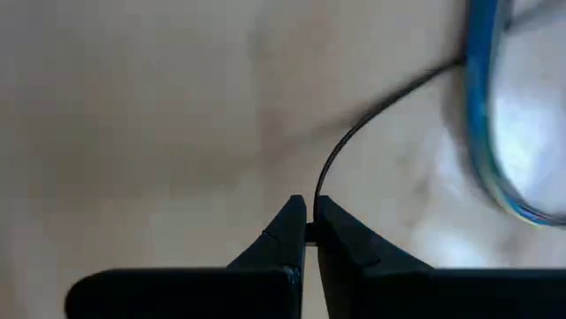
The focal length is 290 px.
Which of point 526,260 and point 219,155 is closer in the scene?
point 219,155

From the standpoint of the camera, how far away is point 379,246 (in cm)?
6.6

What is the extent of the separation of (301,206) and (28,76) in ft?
0.292

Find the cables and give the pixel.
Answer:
(482, 115)

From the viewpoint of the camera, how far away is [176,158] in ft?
0.340

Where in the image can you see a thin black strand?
(340,145)

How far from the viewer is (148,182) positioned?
0.104 meters

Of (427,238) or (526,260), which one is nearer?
(427,238)

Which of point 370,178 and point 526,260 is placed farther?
point 526,260

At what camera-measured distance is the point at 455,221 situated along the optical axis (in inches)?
6.75

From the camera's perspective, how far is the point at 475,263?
197 millimetres

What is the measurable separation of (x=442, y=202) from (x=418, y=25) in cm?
9.7

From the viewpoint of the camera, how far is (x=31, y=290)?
0.103 meters

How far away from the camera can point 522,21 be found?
13.3 cm

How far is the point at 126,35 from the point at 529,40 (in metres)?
0.177

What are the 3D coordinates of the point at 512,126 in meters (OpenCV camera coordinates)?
(0.128, -0.019, 0.157)

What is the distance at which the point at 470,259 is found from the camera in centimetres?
19.2

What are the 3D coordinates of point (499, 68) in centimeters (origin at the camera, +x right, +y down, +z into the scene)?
(10.6, -4.5, 13.9)

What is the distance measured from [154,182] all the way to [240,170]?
3.2 centimetres
